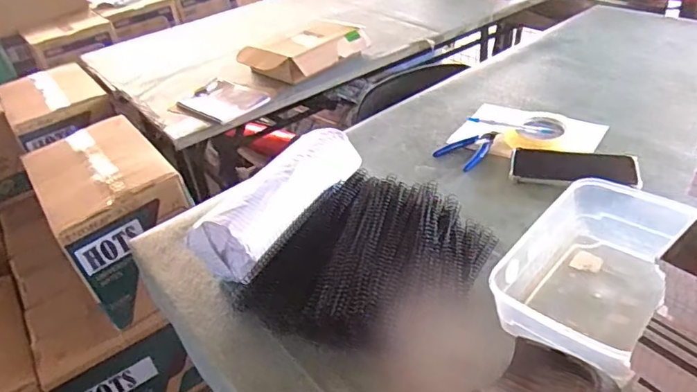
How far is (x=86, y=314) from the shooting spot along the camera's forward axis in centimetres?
129.8

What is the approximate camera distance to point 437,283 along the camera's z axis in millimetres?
581

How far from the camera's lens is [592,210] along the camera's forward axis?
645 mm

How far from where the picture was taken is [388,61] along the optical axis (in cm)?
167.0

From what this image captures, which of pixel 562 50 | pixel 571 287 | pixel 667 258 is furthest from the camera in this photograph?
pixel 562 50

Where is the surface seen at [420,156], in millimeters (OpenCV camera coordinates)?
(118, -66, 860)

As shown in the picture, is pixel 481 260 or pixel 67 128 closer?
pixel 481 260

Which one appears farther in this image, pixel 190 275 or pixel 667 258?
pixel 190 275

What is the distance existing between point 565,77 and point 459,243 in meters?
0.575

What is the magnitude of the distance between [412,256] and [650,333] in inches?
10.39

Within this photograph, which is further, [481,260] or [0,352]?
[0,352]

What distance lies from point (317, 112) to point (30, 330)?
0.992 metres

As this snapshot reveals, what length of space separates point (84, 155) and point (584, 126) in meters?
1.132

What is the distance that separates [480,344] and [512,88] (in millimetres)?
616

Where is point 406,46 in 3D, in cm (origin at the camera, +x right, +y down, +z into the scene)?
(18.3, -47.3, 164.8)

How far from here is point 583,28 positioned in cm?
125.3

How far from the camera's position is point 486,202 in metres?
0.743

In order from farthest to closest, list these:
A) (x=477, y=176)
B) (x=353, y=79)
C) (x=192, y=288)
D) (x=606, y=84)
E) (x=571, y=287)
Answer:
(x=353, y=79)
(x=606, y=84)
(x=477, y=176)
(x=192, y=288)
(x=571, y=287)

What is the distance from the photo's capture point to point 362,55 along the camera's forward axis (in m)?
1.609

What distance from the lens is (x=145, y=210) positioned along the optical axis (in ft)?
3.813

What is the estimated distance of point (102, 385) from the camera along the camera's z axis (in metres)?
1.255

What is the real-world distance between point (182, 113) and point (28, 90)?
94.6 centimetres

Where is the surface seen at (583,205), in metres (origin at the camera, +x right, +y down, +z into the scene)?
(0.289, 0.012, 0.643)
